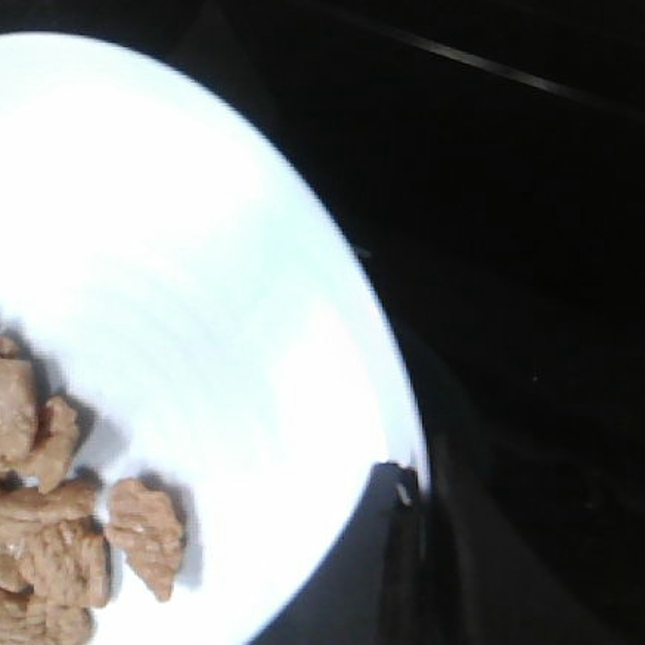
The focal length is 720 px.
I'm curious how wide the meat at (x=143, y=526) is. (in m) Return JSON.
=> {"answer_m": 0.013}
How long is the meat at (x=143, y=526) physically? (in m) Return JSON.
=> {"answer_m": 0.022}
